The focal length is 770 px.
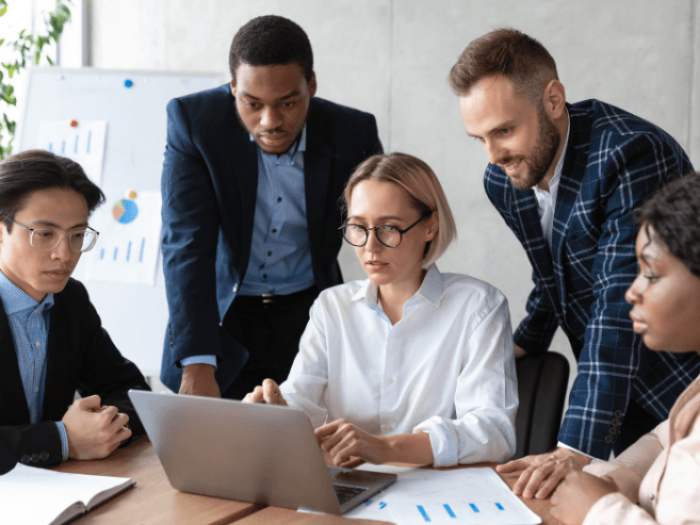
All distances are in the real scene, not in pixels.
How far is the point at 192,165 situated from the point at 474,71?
1.01m

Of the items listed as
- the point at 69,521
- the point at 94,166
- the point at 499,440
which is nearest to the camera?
the point at 69,521

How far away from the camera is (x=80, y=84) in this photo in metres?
3.59

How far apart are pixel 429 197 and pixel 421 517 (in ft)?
3.01

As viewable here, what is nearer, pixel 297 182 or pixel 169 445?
pixel 169 445

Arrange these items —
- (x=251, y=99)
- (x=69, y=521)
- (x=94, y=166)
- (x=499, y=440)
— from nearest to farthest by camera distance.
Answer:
1. (x=69, y=521)
2. (x=499, y=440)
3. (x=251, y=99)
4. (x=94, y=166)

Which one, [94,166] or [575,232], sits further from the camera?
[94,166]

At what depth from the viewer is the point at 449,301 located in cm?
200

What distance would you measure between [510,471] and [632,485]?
0.27 metres

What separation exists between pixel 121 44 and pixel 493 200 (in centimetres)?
288

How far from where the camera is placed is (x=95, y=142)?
3.52m

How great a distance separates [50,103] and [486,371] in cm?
261

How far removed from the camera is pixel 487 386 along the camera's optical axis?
1.83 m

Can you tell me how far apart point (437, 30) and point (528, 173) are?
6.81ft

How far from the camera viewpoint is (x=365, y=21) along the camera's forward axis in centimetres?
392

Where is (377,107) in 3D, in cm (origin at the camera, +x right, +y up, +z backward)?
(14, 79, -393)

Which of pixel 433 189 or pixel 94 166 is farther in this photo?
pixel 94 166

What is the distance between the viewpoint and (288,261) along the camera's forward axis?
2587 mm

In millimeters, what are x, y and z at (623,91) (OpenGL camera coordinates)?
(1272, 797, -3557)

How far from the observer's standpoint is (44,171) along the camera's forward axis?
191 cm

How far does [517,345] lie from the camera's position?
2320mm

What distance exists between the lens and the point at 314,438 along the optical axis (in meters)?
1.23

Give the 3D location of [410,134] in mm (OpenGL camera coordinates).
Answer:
(306, 643, -3886)
